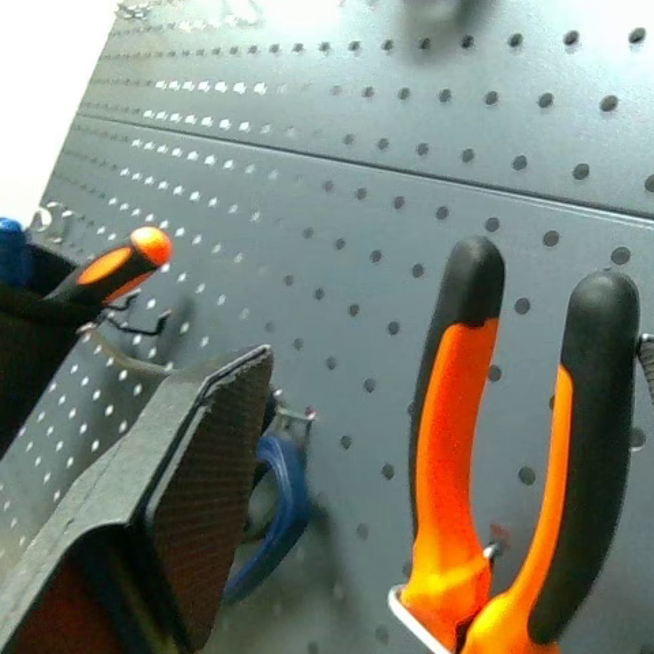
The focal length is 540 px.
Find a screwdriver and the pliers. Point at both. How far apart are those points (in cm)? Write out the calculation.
Screwdriver: pixel (127, 265), depth ≈ 27.9 cm
Pliers: pixel (444, 605), depth ≈ 12.0 cm
Difference across the image ≈ 18.0 cm
Depth difference = 27.9 - 12.0 = 15.9 cm
Total distance = √(difference across the image² + depth difference²) = √(18.0² + 15.9²) = 24.0 cm
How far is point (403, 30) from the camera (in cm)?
27.8
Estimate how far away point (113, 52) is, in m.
0.560
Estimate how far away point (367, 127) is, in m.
0.277
